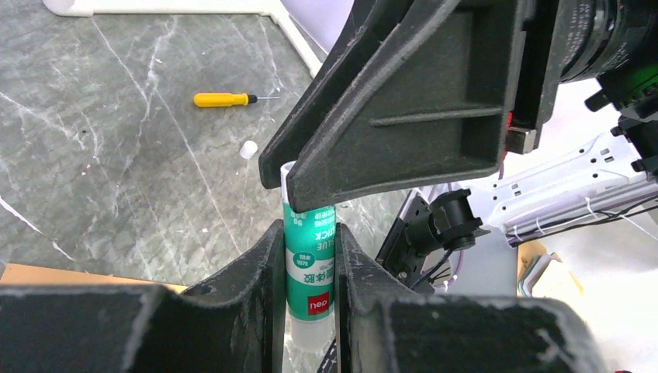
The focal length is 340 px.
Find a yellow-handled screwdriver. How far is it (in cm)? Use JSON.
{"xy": [206, 100], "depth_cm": 48.8}
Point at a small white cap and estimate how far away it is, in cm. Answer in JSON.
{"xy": [250, 148], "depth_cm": 48.8}
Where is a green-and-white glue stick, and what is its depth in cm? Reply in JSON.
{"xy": [309, 227], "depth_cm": 11.6}
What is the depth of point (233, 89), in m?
0.54
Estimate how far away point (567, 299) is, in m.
0.81
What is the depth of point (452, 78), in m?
0.12
